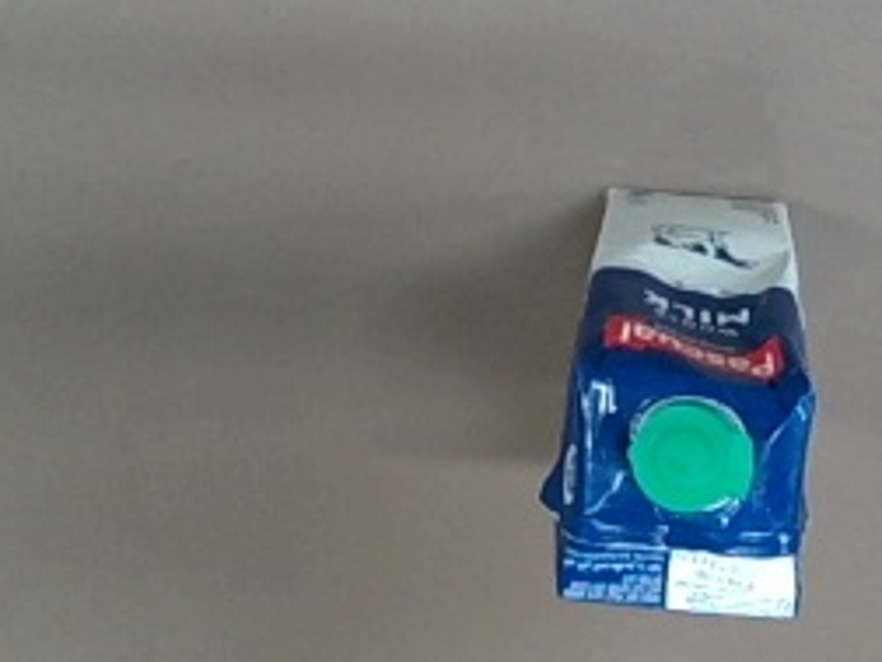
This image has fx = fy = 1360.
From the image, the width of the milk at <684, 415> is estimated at 2.8 inches.
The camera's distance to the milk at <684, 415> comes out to 14.9 inches.
